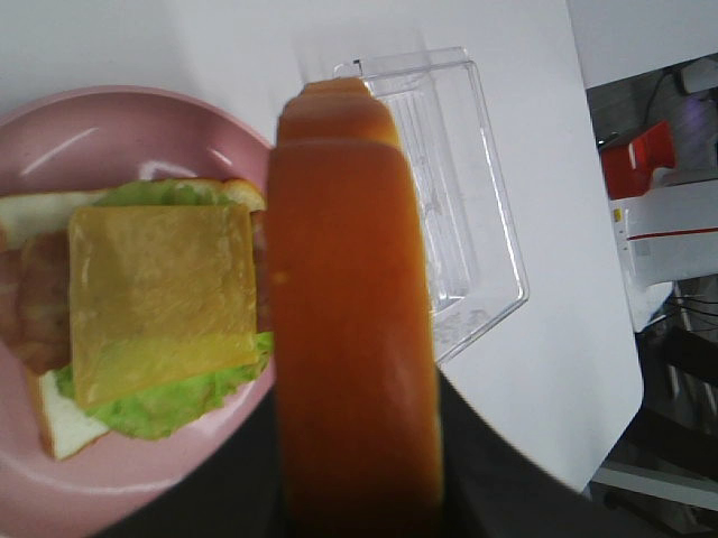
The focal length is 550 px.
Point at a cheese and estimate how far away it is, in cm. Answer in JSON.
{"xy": [163, 291], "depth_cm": 25.1}
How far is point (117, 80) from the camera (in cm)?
28.1
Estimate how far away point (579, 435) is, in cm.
57.5
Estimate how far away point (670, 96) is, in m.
2.932
